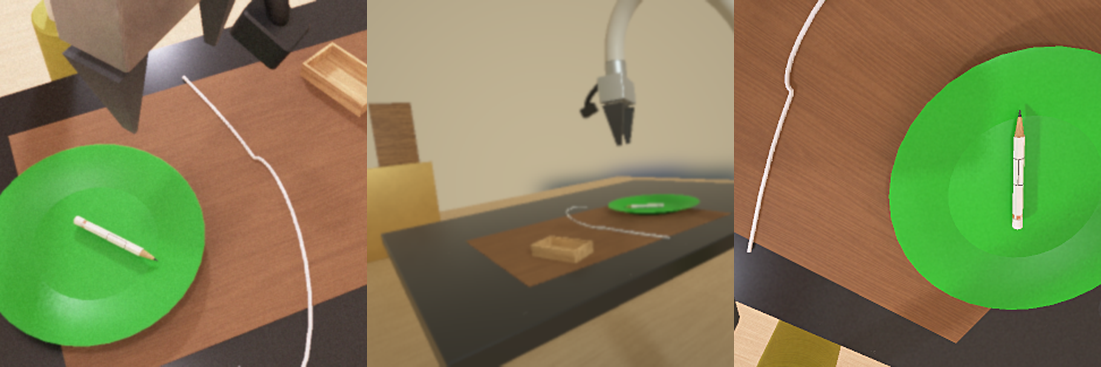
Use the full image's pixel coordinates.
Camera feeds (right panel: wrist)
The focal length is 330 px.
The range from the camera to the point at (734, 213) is 27.8 cm.
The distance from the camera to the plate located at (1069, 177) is 26.5 cm.
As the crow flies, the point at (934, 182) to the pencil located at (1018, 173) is 6.5 cm.
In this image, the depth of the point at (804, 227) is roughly 28.4 cm.
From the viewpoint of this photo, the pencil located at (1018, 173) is 25.2 cm away.
